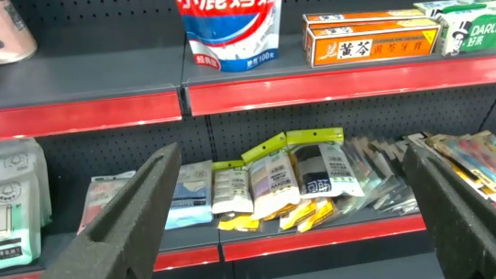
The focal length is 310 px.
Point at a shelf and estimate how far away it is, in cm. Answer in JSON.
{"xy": [360, 87], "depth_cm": 44.1}
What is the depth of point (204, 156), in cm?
86.3
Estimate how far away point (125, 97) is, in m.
0.406
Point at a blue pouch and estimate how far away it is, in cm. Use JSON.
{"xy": [227, 33], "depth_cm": 40.2}
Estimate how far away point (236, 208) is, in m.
0.724
